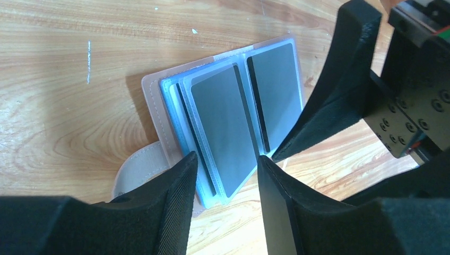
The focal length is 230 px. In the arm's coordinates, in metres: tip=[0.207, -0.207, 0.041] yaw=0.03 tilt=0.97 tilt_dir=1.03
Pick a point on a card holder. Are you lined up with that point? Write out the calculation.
Card holder: at (232, 100)
Spot straight below the gripper: (215, 154)
Gap right in the picture ≈ 0.017 m
Gap up in the picture ≈ 0.038 m
Picture right, in the arm's axes = (cos(yaw), sin(yaw)) = (cos(0.03), sin(0.03)) = (1.000, 0.030)
Picture up, in the arm's axes = (-sin(yaw), cos(yaw)) = (-0.030, 1.000)
Move = gap right × picture right + gap up × picture up = 0.017 × (1.000, 0.030) + 0.038 × (-0.030, 1.000) = (0.016, 0.039) m
New position = tip + move = (0.207, -0.207) + (0.016, 0.039) = (0.223, -0.168) m
Length of the move = √(0.016² + 0.039²) = 0.042 m
Lined up (within 0.02 m)? 0.042 ≥ 0.02, so no
